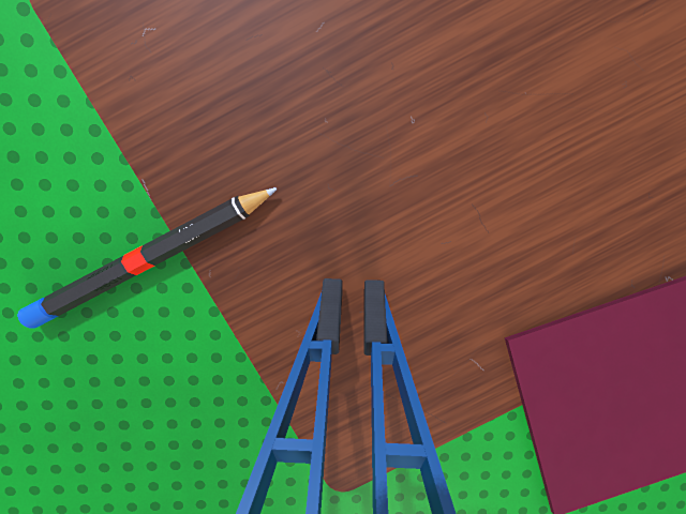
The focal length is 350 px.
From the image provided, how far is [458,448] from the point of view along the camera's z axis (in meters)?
0.159

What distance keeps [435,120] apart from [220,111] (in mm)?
82

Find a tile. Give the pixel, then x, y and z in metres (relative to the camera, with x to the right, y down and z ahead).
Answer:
[607,395], at (0.117, 0.062, 0.154)

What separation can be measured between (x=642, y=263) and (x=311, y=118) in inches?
5.96

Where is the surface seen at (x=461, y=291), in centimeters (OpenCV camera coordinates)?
(5.0, 1.5, 14.6)

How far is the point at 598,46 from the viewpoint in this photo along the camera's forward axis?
5.23 inches

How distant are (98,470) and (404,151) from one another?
0.187m

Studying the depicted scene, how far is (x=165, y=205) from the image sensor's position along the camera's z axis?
0.133m

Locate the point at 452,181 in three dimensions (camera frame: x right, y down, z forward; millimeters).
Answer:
(44, -30, 138)

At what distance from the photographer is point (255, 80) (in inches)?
5.04

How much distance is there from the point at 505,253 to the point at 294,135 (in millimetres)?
98

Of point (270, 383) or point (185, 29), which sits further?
point (270, 383)

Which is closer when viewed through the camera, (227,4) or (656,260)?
(227,4)

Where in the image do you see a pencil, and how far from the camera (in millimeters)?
(142, 259), 128 millimeters

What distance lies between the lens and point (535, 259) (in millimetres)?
145

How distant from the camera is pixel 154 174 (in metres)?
0.131

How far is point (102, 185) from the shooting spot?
132mm

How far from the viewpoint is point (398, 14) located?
0.417 feet
